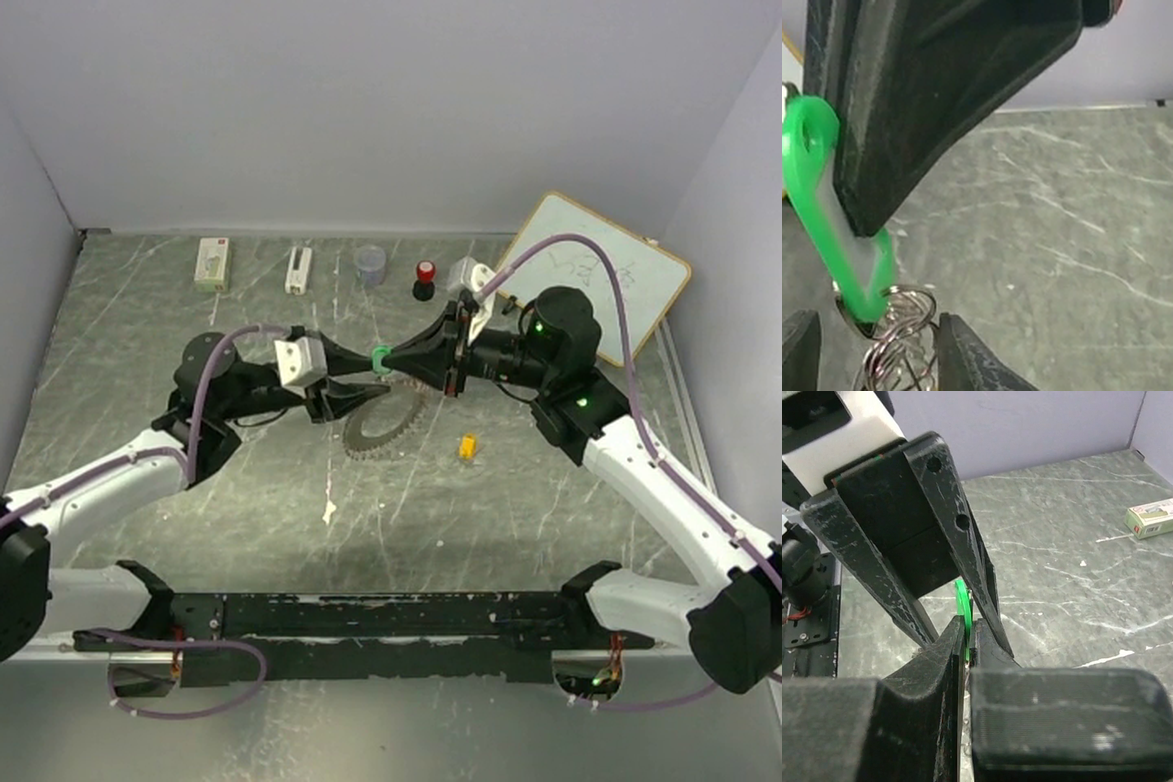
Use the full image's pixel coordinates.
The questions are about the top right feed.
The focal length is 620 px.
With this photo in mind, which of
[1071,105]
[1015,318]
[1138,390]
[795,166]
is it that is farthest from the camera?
[1071,105]

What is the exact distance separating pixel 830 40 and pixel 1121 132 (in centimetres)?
56.8

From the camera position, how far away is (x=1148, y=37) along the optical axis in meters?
0.70

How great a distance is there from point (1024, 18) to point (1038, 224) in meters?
0.42

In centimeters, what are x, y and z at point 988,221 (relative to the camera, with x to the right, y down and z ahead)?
(0.8, 2.5, 57.3)

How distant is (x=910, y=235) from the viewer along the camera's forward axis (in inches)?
22.19

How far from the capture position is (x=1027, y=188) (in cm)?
60.3

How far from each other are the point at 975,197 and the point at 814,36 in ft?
1.60

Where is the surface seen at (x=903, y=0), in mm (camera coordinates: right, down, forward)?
(-13, -33, 110)

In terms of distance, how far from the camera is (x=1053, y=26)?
0.15 m

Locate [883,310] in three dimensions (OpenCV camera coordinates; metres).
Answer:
(-0.019, 0.023, 0.124)

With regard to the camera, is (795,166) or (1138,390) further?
(1138,390)

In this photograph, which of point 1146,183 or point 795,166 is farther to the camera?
point 1146,183

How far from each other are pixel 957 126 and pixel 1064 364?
348 mm

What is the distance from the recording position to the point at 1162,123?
2.167 feet

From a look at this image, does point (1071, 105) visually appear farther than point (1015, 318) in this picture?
Yes

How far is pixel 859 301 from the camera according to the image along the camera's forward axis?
116 millimetres

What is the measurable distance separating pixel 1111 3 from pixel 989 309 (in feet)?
1.19

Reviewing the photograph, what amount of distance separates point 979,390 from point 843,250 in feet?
0.11

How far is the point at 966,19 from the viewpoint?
0.14m

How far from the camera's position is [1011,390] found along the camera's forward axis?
0.327 feet

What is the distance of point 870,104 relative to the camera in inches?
4.28

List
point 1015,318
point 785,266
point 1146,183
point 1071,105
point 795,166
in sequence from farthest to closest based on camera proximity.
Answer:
1. point 1071,105
2. point 1146,183
3. point 785,266
4. point 1015,318
5. point 795,166
